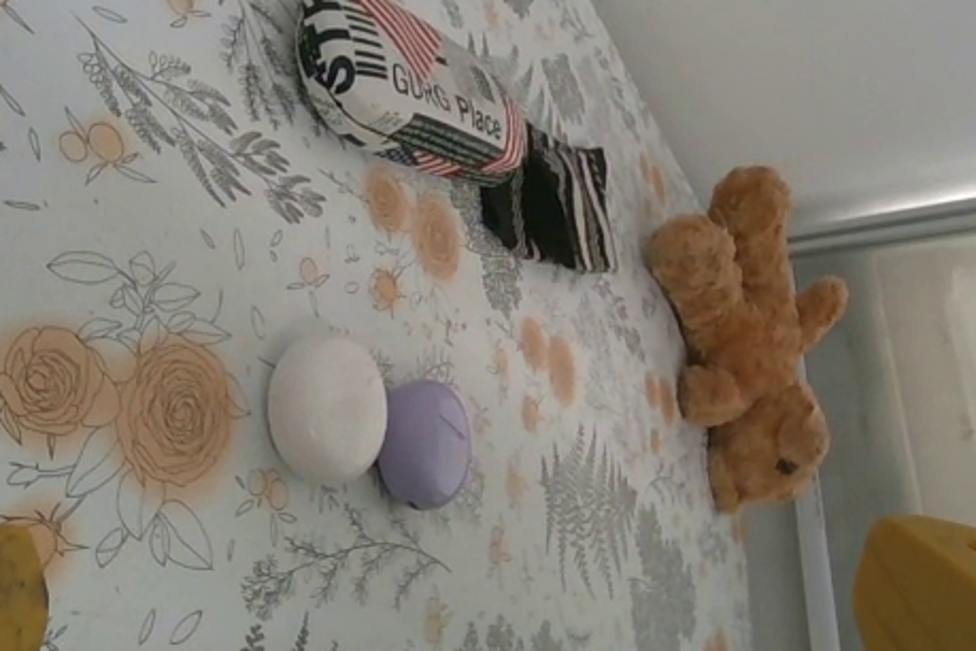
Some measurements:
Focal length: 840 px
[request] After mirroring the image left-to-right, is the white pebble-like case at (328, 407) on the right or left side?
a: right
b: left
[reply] a: right
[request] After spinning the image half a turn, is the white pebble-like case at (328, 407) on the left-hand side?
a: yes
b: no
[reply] b: no
